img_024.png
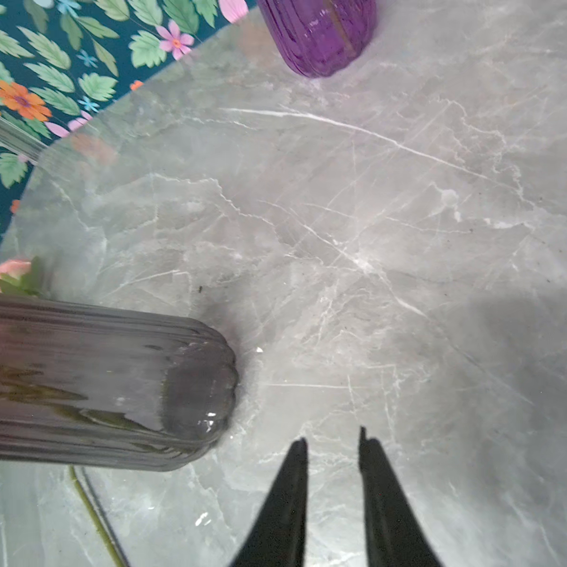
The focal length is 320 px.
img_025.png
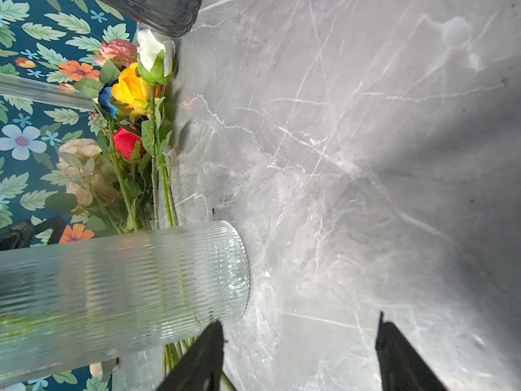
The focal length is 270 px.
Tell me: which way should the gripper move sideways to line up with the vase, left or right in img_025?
left

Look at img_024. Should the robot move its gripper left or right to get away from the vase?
right

